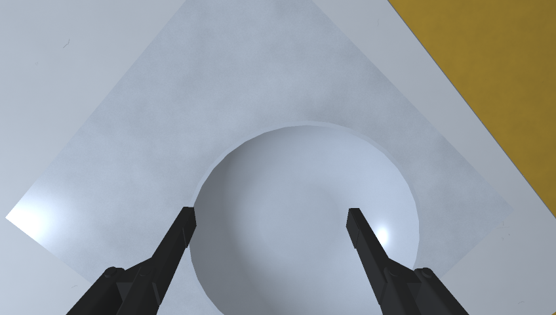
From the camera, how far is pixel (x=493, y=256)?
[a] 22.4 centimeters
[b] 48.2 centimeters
a
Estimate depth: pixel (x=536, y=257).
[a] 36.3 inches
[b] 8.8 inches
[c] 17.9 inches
b
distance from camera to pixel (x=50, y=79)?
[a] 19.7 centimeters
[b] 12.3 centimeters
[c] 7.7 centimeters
a
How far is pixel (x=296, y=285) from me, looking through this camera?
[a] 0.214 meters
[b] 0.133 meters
a
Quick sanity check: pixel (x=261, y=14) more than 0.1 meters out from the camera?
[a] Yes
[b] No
a
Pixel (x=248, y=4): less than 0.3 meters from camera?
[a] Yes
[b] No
a
